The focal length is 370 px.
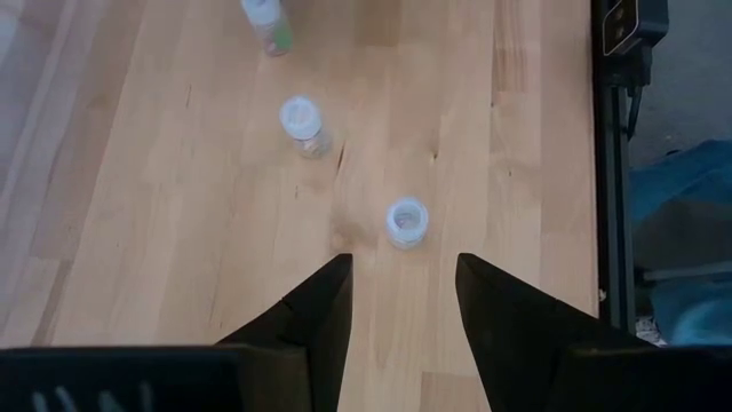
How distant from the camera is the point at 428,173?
345 mm

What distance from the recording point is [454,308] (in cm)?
31.8

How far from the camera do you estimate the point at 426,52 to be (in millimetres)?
373

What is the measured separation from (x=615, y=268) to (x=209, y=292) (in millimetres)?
358

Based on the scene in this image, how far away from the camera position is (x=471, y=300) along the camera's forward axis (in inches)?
3.56

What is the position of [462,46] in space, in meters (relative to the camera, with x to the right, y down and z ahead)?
(0.094, -0.165, 0.372)

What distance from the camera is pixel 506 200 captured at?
13.25 inches

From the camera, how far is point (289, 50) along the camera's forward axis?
0.380 m

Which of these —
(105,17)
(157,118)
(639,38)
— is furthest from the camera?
(105,17)

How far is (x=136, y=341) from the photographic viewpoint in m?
0.324

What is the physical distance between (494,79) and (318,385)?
36.2 centimetres

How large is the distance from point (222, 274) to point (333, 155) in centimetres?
14.9

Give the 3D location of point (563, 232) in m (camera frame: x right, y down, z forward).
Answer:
(0.173, 0.021, 0.328)

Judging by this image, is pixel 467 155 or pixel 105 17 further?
pixel 105 17

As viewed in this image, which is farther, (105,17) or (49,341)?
(105,17)

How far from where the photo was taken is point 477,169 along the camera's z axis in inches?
13.54

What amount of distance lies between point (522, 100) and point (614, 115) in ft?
0.283

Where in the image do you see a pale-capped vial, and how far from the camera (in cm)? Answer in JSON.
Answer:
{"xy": [407, 223], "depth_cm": 28.7}
